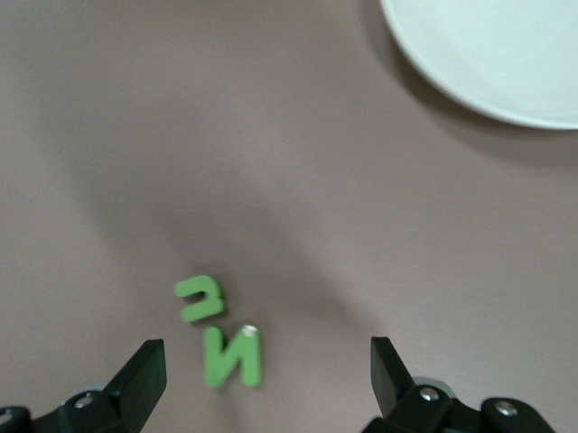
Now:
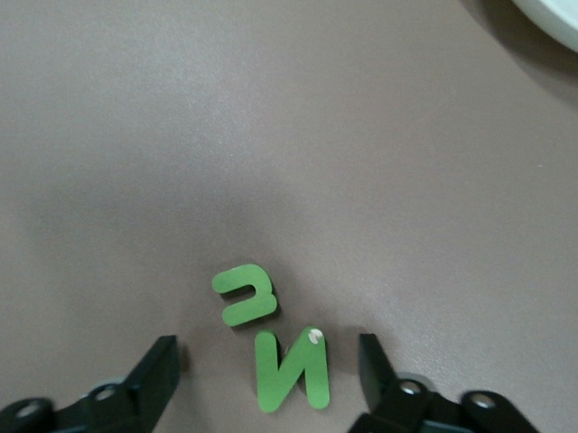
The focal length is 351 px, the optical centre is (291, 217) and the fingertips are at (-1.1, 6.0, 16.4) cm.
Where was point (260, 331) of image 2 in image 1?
[209, 326]
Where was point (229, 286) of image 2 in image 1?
[186, 291]
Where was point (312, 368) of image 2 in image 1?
[248, 355]
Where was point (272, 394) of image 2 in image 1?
[216, 375]
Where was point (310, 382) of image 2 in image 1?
[245, 366]
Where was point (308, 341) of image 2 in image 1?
[244, 335]
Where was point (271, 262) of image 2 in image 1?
[221, 273]
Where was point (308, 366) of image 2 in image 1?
[244, 354]
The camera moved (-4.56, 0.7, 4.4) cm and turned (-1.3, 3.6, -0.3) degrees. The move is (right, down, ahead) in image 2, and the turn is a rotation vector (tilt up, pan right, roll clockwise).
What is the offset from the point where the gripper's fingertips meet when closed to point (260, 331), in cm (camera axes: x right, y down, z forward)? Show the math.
Same point in image 1: (209, 326)
Lens distortion: small
Corrected for the turn = (209, 326) rotated by (1.3, -3.6, 0.3) degrees = (185, 319)
Parallax in x = 185 − 260 = -75 px
Pixels from centre = 185 − 291 = -106 px
Depth = (focal length × move right − pixels from centre × move ahead) / parallax = (351 × (-4.56) − (-106) × 4.4) / (-75) = (-1600.56 − (-466.4)) / (-75) = -1134.16 / (-75) = 15.1 cm
Right of the camera = (x − centre x) × depth / focal length = (260 − 291) × 15.1 / 351 = -1.3 cm
Down from the camera = (y − centre y) × depth / focal length = (331 − 217) × 15.1 / 351 = 4.9 cm
From the fingertips = (right, down, depth) − fingertips = (-1.3, 4.9, 15.1) − (-1.1, 6.0, 16.4) = (-0.2, -1.1, -1.3) cm
Is that point where the fingertips would close? maybe
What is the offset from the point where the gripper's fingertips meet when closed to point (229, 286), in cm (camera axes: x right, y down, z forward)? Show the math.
Same point in image 1: (186, 291)
Lens distortion: small
Corrected for the turn = (186, 291) rotated by (1.3, -3.6, 0.3) degrees = (162, 284)
Parallax in x = 162 − 229 = -67 px
Pixels from centre = 162 − 291 = -129 px
Depth = (focal length × move right − pixels from centre × move ahead) / parallax = (351 × (-4.56) − (-129) × 4.4) / (-67) = (-1600.56 − (-567.6)) / (-67) = -1032.96 / (-67) = 15.4 cm
Right of the camera = (x − centre x) × depth / focal length = (229 − 291) × 15.4 / 351 = -2.7 cm
Down from the camera = (y − centre y) × depth / focal length = (286 − 217) × 15.4 / 351 = 3.0 cm
From the fingertips = (right, down, depth) − fingertips = (-2.7, 3.0, 15.4) − (-1.1, 6.0, 16.4) = (-1.6, -3.0, -1.0) cm
Is that point where the fingertips would close? no
